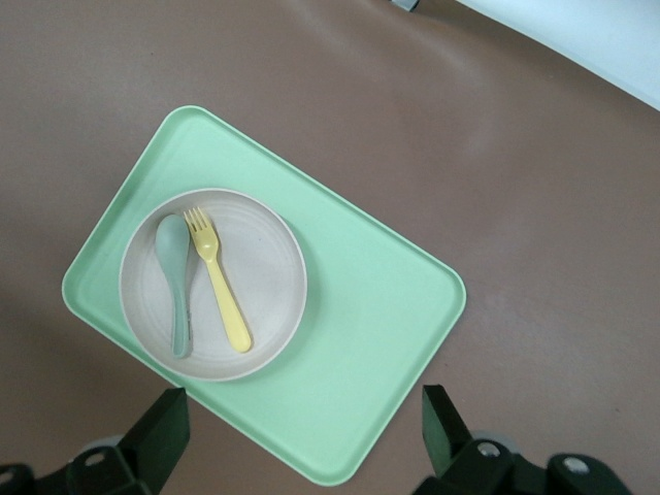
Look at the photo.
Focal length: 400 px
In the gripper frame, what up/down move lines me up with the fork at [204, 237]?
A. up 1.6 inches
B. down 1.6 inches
A
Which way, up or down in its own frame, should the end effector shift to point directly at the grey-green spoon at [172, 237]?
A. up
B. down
A
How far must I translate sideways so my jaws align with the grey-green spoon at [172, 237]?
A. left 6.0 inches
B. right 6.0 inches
A
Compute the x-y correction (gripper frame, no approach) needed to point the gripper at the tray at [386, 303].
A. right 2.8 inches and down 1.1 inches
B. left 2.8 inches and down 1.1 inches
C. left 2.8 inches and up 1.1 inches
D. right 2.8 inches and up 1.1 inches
A
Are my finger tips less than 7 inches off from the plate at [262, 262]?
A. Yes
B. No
B
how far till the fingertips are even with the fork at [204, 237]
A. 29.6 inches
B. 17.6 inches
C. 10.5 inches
C
